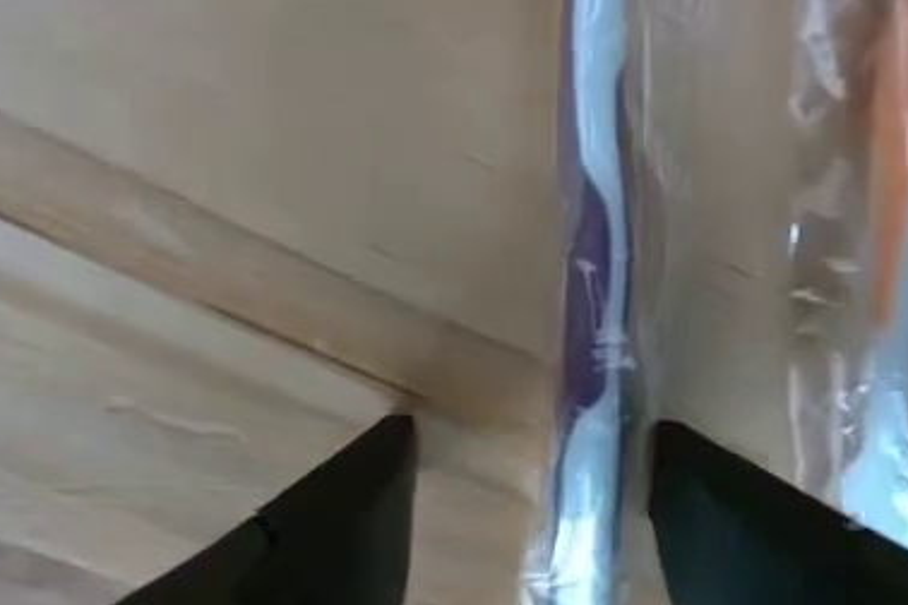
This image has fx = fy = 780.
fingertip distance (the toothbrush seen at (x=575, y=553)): 13 millimeters
